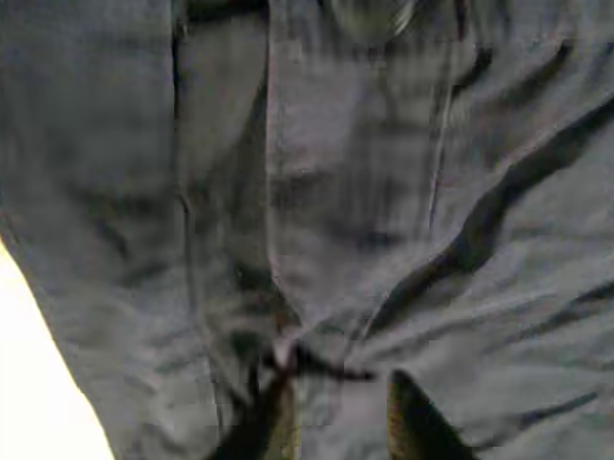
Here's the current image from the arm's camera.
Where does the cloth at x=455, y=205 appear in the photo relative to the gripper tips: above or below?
above
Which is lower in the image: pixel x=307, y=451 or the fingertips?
pixel x=307, y=451
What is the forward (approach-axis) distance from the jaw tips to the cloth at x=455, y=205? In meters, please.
0.048 m
